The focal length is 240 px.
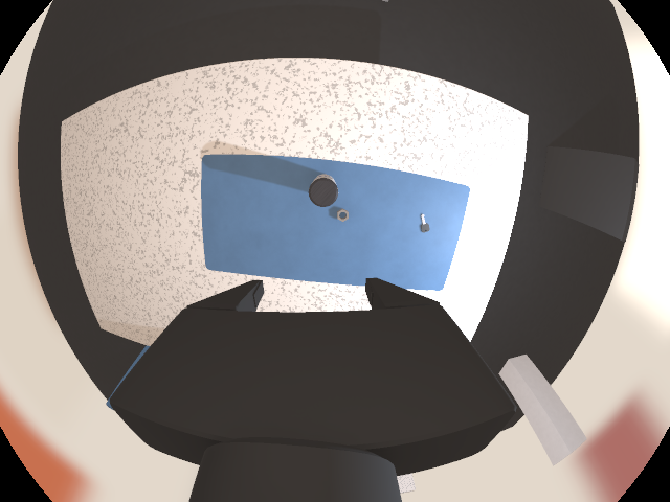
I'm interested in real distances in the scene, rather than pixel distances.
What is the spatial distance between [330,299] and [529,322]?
8.215 feet

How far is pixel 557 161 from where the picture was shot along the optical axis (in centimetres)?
111.2

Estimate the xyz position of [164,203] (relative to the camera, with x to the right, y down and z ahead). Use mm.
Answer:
(-467, -131, 520)

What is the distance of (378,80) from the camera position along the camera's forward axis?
0.437m

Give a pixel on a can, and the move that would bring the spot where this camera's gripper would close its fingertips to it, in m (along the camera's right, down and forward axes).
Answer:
[324,190], offset (-0.005, -0.129, 0.246)

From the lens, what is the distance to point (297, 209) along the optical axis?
1.793ft

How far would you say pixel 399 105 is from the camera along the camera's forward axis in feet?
1.510

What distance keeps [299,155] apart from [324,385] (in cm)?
51.5

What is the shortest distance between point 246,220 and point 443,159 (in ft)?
1.676

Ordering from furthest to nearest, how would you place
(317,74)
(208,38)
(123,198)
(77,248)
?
(208,38) → (77,248) → (123,198) → (317,74)

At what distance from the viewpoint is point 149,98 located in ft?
1.326

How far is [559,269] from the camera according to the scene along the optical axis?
161.8cm

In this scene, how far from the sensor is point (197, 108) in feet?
1.432

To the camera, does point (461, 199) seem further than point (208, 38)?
No

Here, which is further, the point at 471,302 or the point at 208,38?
the point at 208,38

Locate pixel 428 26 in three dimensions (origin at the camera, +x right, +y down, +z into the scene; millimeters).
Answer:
(593, -1422, 916)

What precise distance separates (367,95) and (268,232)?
40.7 cm

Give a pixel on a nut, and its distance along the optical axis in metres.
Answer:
[344,218], 0.549 metres

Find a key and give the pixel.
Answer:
(424, 225)

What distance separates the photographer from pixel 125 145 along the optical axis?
444 millimetres
